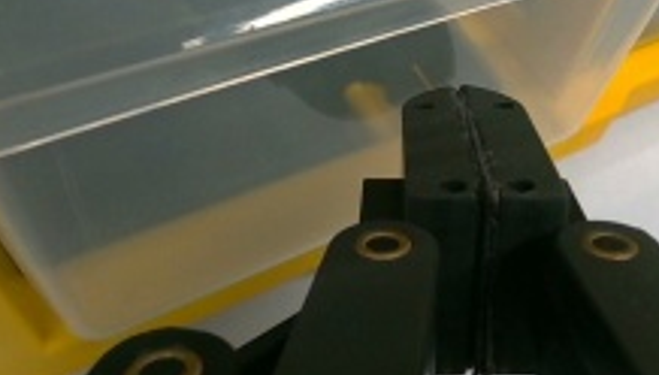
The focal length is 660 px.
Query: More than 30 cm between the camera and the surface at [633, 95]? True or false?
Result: false
